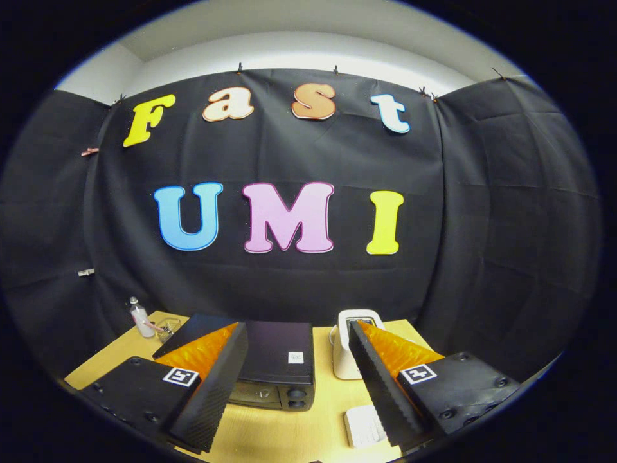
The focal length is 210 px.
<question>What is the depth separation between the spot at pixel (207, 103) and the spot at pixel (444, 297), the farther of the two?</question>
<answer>Approx. 0.134 m.</answer>
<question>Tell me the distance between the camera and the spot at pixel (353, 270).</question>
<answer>Approx. 0.880 m.</answer>
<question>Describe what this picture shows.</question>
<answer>A wide fisheye view shows a light wooden table in front of a black cloth backdrop, with large colourful letters on the cloth spelling "Fast UMI". On the table are a dark boxy appliance with knobs, a white device, a small bottle and a small white object. The two fingers of a gripper, black with orange inner parts and square printed markers, reach in from the bottom.</answer>
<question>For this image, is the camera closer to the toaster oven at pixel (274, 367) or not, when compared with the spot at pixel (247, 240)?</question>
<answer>Yes.</answer>
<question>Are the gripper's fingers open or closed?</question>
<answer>They are open.</answer>
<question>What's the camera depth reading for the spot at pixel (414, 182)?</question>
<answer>Approx. 0.882 m.</answer>
